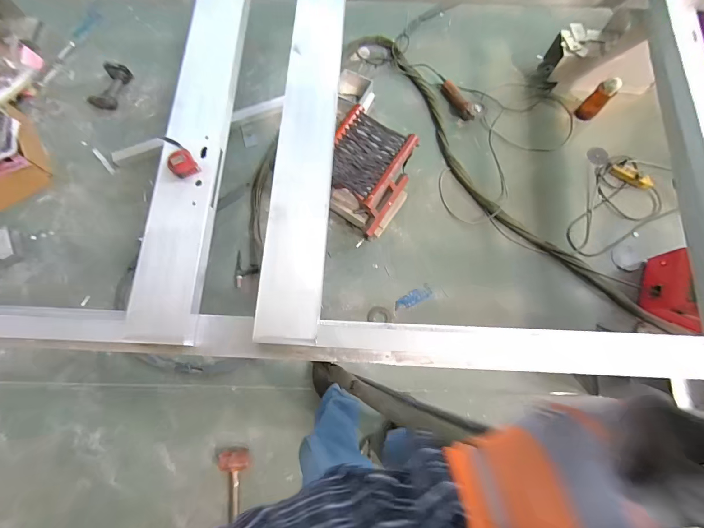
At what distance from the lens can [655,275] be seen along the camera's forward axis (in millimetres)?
1317

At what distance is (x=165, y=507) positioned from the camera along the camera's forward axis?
1.156m

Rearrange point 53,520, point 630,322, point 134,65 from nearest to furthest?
point 53,520, point 630,322, point 134,65

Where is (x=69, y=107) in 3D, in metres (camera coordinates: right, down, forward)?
(-1.371, -0.759, 1.605)

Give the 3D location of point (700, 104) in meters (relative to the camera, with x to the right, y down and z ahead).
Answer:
(1.230, -0.561, 1.166)

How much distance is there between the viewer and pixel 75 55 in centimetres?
168.8

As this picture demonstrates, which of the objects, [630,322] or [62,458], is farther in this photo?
[630,322]

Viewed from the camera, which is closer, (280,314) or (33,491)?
(280,314)

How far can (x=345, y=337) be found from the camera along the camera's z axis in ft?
2.582

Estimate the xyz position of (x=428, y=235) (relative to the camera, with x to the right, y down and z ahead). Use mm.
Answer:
(325, -120, 1406)

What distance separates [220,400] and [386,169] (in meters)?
1.070

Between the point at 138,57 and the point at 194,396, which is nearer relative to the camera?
the point at 194,396

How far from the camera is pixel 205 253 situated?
84.4 centimetres

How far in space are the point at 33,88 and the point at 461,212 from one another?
2127 mm

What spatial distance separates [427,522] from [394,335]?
62.2 cm

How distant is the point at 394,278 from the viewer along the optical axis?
54.63 inches

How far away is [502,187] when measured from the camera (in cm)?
150.8

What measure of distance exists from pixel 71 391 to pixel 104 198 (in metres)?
0.816

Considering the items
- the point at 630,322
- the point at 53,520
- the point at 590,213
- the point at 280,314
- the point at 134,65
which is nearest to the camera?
the point at 280,314

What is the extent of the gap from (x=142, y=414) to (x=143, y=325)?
0.712 meters

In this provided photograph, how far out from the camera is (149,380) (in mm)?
1296

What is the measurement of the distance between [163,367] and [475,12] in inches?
83.47

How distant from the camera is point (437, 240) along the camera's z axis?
4.604 feet
